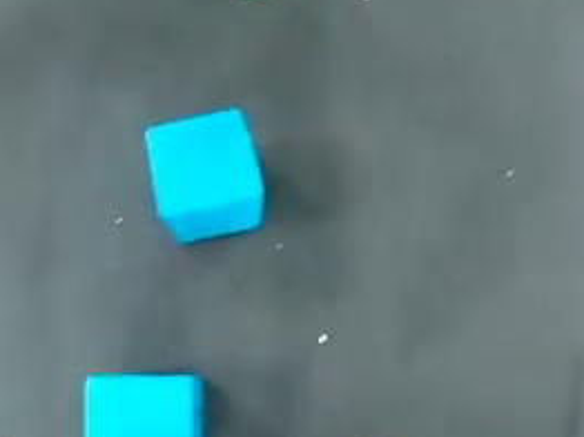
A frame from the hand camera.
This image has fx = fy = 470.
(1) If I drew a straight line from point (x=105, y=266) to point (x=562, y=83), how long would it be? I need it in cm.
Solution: 21.6 centimeters
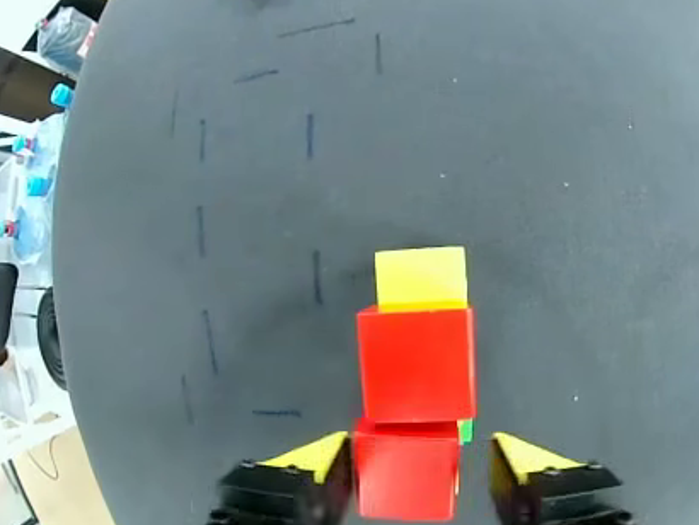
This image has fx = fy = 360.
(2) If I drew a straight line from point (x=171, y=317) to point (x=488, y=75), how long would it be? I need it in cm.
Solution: 27.3 centimeters
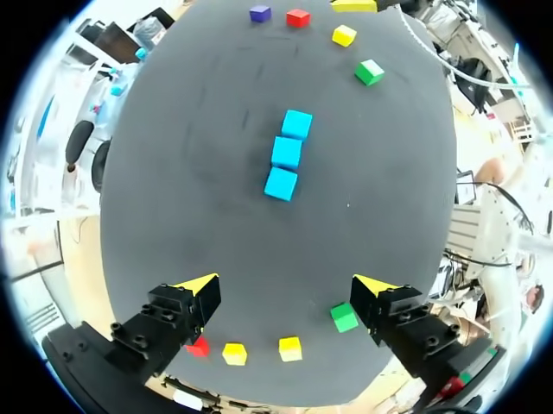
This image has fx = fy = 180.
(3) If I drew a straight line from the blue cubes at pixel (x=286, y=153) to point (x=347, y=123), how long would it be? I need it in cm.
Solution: 10.5 centimeters
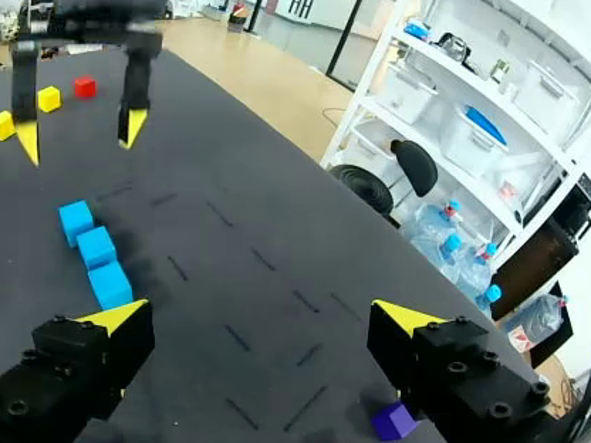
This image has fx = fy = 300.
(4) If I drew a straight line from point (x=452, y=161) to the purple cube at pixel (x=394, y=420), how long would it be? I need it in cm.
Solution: 133.3 centimeters
